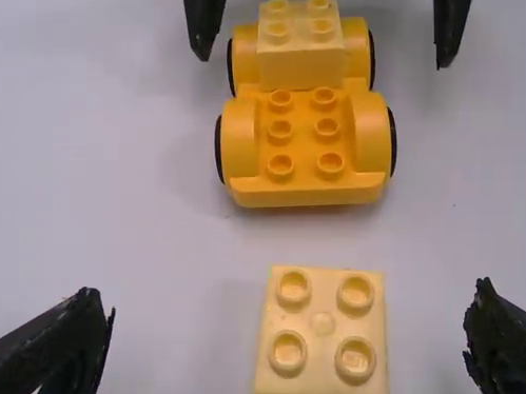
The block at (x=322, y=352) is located 1.7 cm from the end effector's fingertips.
